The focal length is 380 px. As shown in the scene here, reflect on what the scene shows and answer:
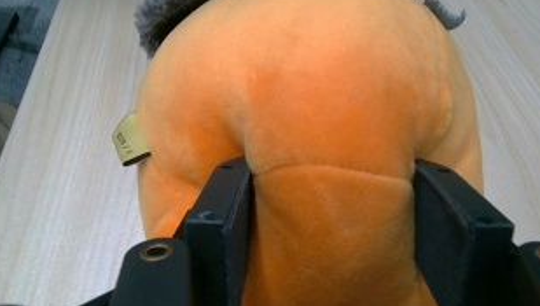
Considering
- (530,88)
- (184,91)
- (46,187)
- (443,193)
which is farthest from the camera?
(530,88)

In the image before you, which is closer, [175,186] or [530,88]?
[175,186]

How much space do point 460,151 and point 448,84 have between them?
0.73 inches

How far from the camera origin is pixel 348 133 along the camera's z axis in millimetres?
80

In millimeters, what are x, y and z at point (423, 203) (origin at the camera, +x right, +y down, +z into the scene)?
(34, 11, 81)

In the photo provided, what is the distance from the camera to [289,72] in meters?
0.085

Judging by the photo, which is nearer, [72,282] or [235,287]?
[235,287]

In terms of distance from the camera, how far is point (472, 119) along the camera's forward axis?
0.105 m

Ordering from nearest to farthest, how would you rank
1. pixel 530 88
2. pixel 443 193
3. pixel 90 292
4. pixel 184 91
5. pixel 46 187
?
pixel 443 193, pixel 184 91, pixel 90 292, pixel 46 187, pixel 530 88

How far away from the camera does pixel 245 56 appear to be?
0.297 feet

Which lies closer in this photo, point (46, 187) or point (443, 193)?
point (443, 193)

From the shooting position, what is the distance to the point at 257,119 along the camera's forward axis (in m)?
0.084

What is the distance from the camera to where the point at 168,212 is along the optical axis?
99mm

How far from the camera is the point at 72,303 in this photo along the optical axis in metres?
0.146

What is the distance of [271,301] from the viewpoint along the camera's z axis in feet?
0.279

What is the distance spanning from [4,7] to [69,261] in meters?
1.518

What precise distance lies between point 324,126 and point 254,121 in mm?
16

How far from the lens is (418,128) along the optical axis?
8.7 centimetres

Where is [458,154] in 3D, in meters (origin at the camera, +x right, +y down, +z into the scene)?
(0.051, 0.000, 0.098)

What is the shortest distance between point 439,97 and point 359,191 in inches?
1.32

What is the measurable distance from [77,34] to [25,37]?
123.5cm

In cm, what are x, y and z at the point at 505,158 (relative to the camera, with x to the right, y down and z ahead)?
(13.3, 0.3, 20.6)
